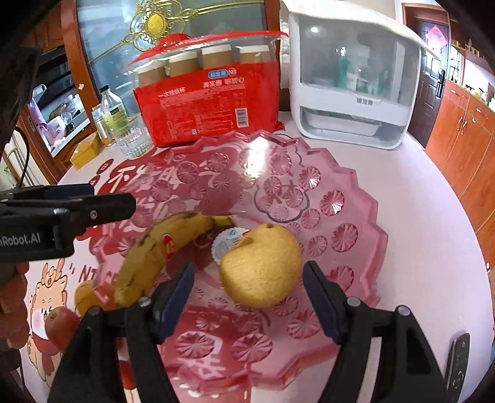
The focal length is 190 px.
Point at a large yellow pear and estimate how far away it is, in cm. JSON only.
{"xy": [260, 272], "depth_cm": 12.6}
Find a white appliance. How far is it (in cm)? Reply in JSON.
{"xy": [342, 79], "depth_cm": 23.7}
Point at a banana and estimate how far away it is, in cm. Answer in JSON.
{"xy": [147, 258], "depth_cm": 14.0}
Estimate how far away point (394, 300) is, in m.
0.146
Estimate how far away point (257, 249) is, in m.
0.134
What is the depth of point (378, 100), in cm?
22.6
